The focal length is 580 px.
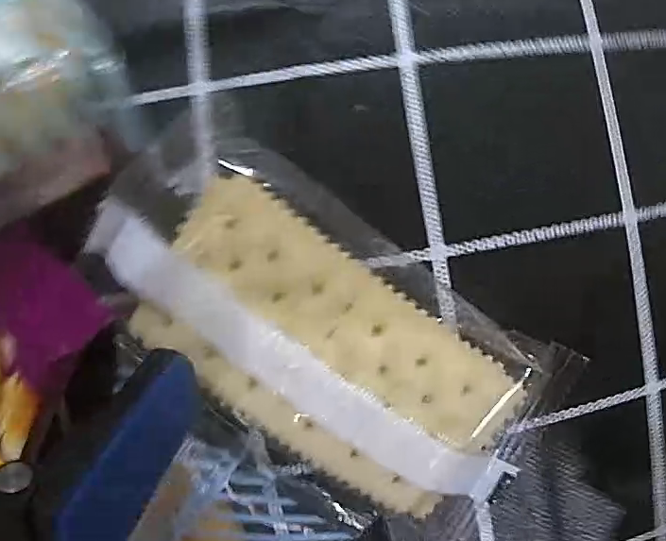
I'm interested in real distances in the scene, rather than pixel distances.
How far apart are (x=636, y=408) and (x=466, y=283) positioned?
2.37 inches

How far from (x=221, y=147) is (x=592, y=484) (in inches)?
5.22

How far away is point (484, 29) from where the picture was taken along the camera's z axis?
13.4 centimetres

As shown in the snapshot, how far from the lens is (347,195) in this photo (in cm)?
13.8

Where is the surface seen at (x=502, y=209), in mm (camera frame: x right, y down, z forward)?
(41, -15, 137)

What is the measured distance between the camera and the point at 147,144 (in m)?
0.139

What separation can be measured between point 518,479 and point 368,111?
10.3cm

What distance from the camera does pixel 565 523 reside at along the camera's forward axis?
14.3 cm

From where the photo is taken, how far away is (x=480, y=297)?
0.139m

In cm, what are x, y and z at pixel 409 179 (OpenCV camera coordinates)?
(1.8, -2.2, 13.7)

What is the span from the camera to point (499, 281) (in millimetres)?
138

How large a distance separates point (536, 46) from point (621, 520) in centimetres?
13.6

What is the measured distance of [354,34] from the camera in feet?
0.444

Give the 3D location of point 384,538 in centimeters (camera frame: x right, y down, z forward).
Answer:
(1.1, 7.3, 14.5)

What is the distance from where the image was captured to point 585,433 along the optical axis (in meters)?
0.140

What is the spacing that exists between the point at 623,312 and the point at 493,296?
36 mm

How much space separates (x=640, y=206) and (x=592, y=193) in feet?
0.048

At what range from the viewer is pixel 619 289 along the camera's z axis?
0.137 meters
